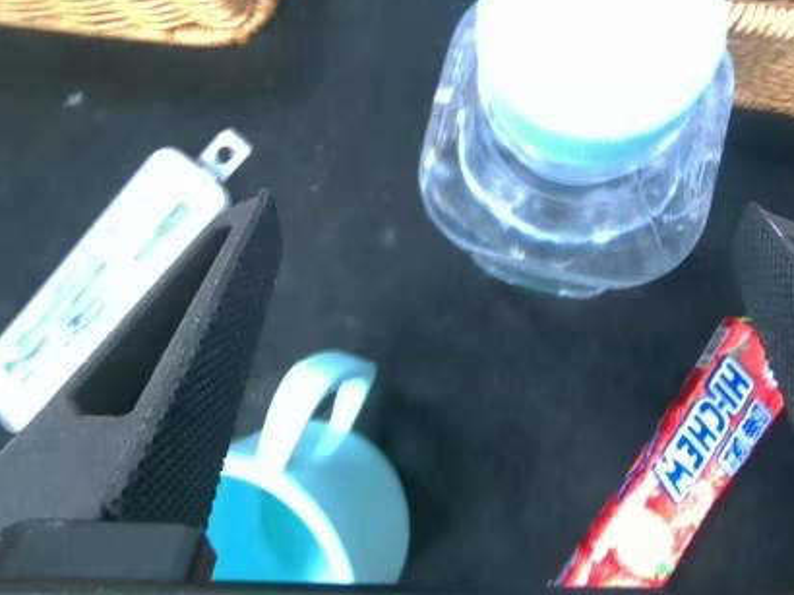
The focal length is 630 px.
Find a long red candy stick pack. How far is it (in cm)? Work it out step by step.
Position in the image: (723, 411)
Edges: (645, 448), (718, 495)
Apparent size = √((718 − 645)² + (495 − 448)²) = 87 px
True size ≈ 2.8 cm
Depth = focal length × true size / apparent size = 630 × 2.8 / 87 = 20.3 cm
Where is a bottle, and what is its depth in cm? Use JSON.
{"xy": [610, 103], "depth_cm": 8.7}
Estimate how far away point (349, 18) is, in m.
0.27
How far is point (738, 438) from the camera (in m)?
0.21
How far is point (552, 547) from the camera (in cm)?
23.5
